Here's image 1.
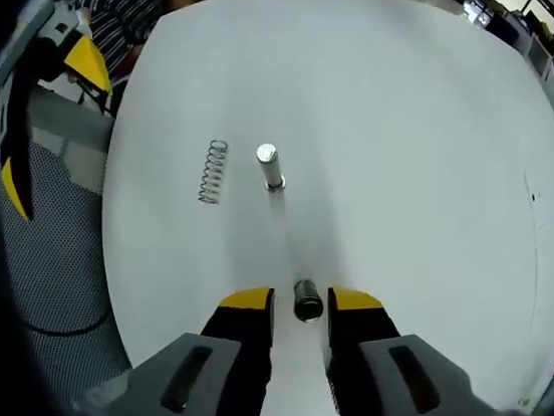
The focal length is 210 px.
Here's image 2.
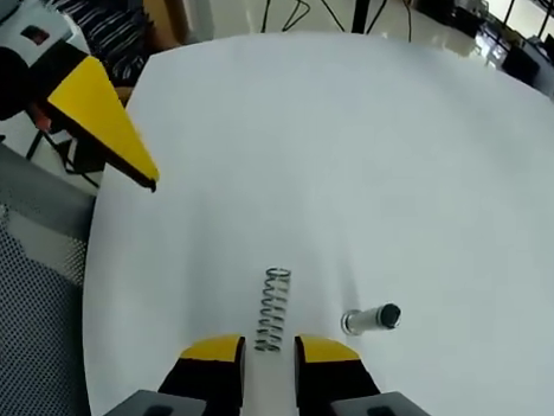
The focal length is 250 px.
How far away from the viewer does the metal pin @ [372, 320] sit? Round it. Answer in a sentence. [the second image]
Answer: From where the picture was taken, the metal pin @ [372, 320] is about 10 cm away.
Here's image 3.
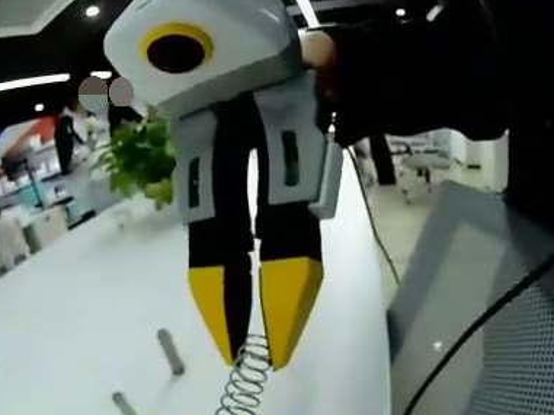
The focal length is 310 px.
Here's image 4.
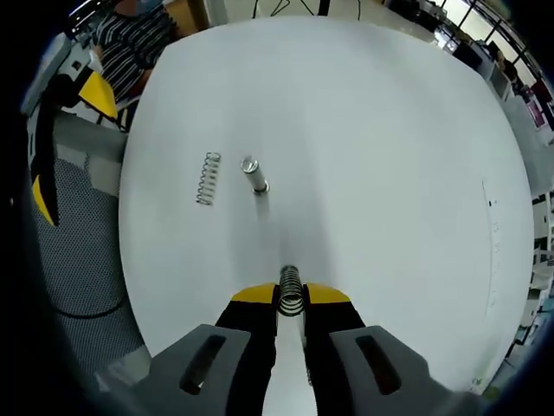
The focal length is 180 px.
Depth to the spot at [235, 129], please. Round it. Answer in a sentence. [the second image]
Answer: Relative to the camera, the spot at [235, 129] sits at a depth of 22 cm.
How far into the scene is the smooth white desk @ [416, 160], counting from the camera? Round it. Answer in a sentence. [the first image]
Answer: The z-distance from the camera to the smooth white desk @ [416, 160] is 17 cm.
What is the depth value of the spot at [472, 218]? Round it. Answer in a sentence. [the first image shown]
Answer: The spot at [472, 218] has a depth from the camera of 15 cm.
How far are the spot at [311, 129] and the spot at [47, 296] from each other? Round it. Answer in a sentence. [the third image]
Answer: The actual distance between the spot at [311, 129] and the spot at [47, 296] is close to 73 cm.
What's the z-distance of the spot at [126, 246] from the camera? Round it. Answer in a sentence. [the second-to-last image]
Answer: From the lens, the spot at [126, 246] is about 77 cm away.
